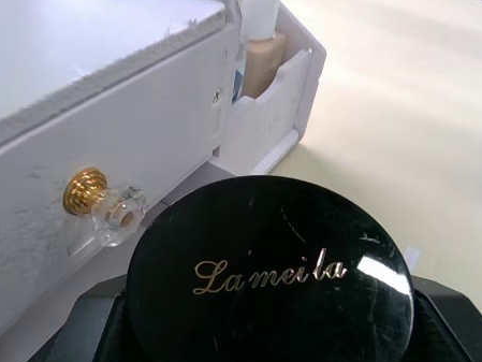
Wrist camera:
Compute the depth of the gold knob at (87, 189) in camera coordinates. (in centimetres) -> 10.8 cm
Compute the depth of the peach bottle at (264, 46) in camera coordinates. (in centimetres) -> 22.3 cm
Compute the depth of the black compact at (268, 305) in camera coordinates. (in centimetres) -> 7.1 cm
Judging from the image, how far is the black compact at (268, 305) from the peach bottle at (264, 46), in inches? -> 7.5 in
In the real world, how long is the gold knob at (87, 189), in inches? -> 0.5 in
